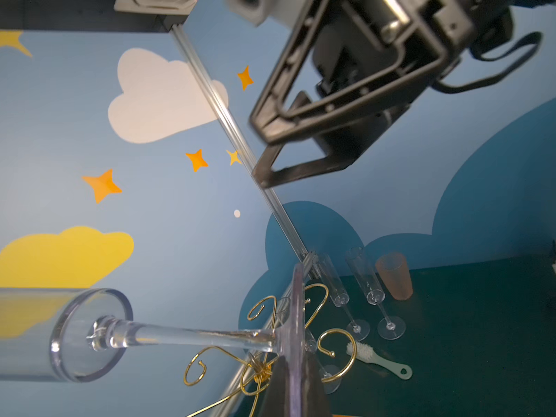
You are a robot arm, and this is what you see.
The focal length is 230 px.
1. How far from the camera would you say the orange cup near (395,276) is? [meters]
0.60 m
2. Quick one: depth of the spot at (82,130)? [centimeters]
54 cm
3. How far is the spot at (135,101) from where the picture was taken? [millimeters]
644 mm
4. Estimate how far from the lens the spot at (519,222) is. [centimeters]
56 cm
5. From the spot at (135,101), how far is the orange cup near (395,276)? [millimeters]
801 mm
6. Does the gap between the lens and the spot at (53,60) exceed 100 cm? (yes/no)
no
